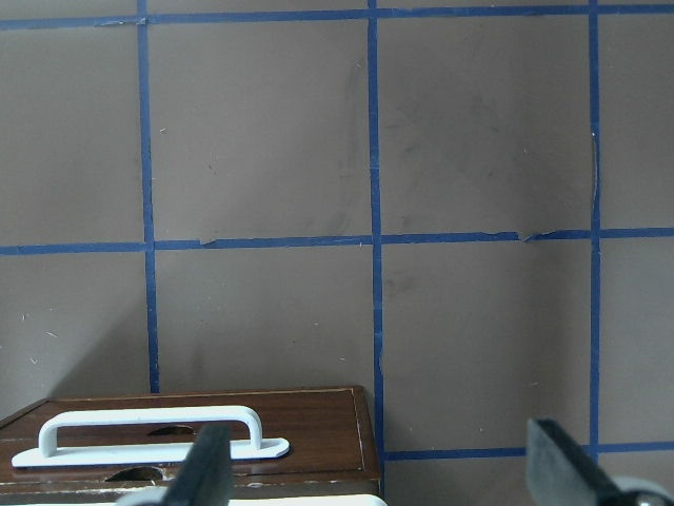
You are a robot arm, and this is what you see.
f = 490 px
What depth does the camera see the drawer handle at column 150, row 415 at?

approximately 36.8 cm

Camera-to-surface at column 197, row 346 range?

approximately 52.7 cm

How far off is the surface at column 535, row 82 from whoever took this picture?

approximately 51.7 cm

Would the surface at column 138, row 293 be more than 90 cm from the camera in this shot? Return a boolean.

false

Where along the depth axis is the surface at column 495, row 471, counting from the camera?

approximately 53.8 cm

